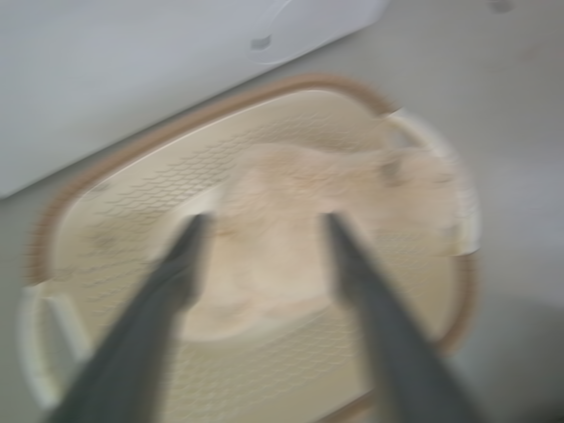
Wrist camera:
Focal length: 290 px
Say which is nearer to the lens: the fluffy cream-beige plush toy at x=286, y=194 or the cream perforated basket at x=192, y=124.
the fluffy cream-beige plush toy
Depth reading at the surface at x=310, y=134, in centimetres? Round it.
26 cm
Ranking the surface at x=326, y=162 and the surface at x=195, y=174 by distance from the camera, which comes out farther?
the surface at x=195, y=174
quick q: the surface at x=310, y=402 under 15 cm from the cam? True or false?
false
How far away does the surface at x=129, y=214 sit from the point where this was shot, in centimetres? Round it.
27 cm
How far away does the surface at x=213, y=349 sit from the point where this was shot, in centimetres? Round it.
34 cm
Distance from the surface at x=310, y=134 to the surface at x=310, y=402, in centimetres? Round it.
22 cm
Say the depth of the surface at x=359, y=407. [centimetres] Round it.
20 cm
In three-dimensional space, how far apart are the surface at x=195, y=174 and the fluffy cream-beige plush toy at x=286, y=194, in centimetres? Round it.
14 cm
